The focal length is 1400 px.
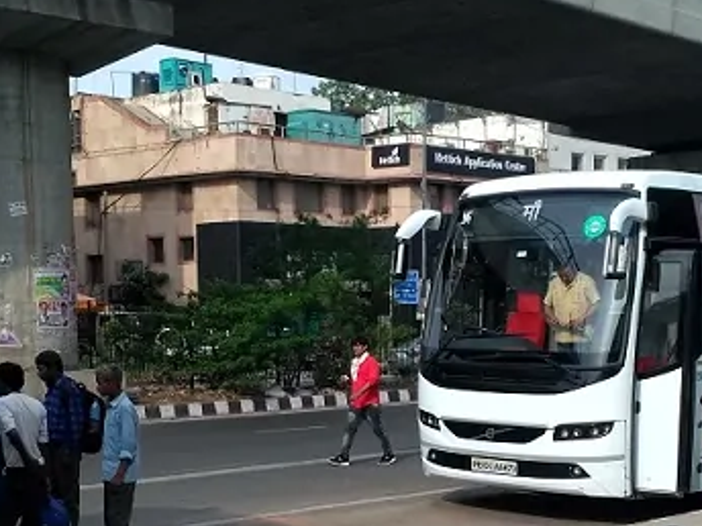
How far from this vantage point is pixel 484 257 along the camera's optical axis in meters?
13.3

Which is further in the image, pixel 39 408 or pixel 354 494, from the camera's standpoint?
pixel 354 494

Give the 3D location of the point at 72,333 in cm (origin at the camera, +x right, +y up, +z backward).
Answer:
(-453, -115, -2292)

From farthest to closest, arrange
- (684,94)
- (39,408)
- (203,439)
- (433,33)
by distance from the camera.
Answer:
1. (684,94)
2. (433,33)
3. (203,439)
4. (39,408)

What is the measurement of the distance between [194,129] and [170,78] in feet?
57.9

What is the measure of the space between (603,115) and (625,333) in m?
23.8

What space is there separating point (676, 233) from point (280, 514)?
4.65 meters

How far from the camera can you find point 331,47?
91.1 ft

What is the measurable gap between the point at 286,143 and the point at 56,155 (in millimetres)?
33162

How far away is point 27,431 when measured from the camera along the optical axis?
9.45 meters

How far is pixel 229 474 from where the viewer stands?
1688 cm

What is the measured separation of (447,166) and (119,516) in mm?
50324

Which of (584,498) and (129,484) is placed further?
(584,498)

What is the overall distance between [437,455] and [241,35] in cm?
1510

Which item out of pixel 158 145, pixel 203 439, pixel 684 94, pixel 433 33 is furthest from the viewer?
pixel 158 145

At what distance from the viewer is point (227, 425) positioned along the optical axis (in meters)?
24.6

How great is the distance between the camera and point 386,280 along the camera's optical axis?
3226 centimetres

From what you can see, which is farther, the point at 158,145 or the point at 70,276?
the point at 158,145

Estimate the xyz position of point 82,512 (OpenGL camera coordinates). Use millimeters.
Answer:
(-2625, -2447, -13691)

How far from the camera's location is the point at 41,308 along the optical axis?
877 inches

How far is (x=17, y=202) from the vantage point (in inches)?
868

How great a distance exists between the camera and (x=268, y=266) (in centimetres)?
3395

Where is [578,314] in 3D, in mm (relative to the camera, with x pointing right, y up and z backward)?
(2051, -469, -12581)
